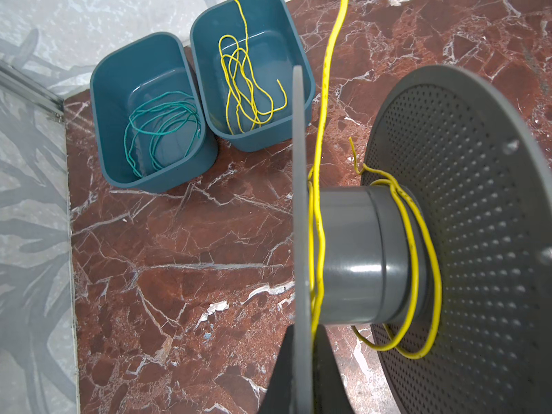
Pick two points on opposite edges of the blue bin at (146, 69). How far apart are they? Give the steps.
Physical size ≈ 24.8 cm
Edges: (120, 48), (170, 188)
Size in pixels = sqrt((170 - 120)^2 + (188 - 48)^2) = 149 px
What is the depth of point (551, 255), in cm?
6.3
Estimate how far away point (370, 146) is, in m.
0.174
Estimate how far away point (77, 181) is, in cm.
41.7
